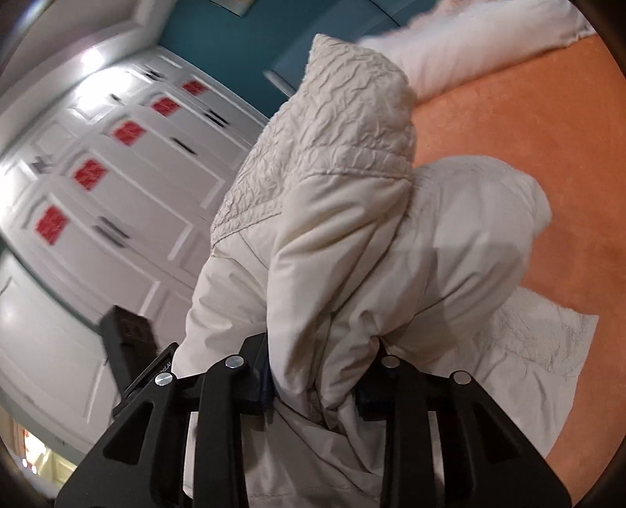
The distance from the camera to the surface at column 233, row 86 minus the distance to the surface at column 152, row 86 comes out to four hundred forty millimetres.
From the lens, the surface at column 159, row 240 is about one thousand one hundred seventy-nine millimetres away.
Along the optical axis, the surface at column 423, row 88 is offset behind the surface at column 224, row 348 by four hundred thirty-two millimetres.
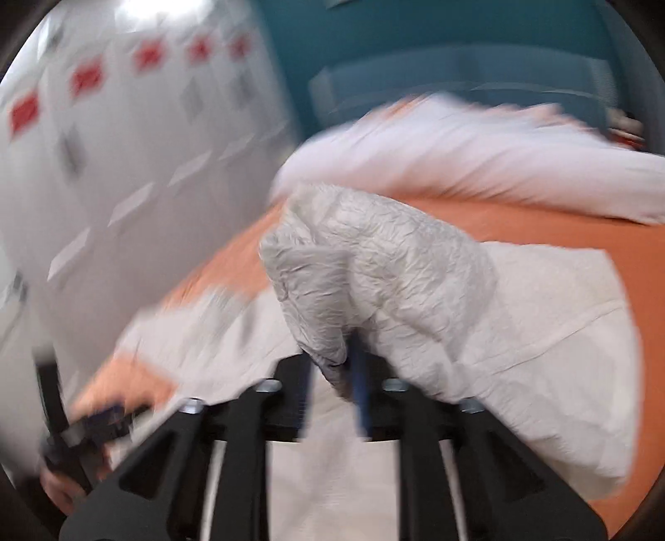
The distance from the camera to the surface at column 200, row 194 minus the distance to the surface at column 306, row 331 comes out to one thousand one hundred sixty-eight millimetres.
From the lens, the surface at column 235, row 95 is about one thousand three hundred twenty-two millimetres away.
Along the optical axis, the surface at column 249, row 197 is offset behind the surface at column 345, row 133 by nine hundred five millimetres.
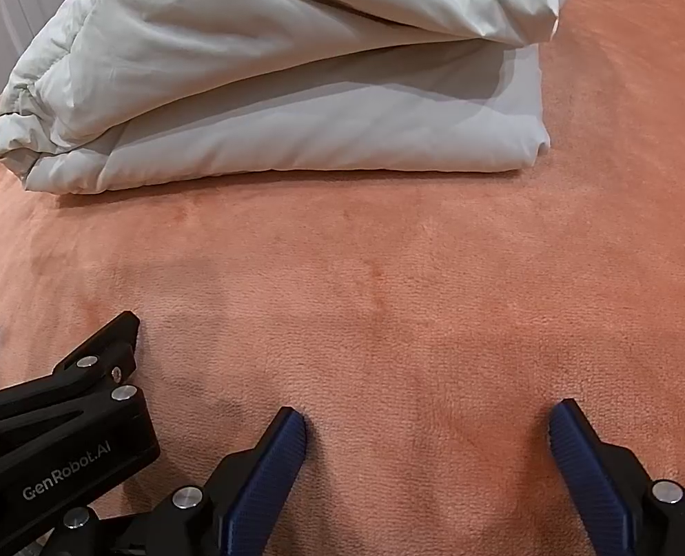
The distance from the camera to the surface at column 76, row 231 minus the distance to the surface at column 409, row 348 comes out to sixty-eight millimetres.
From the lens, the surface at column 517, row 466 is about one hundred two millimetres away.
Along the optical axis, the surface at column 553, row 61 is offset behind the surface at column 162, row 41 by eighty-five millimetres.
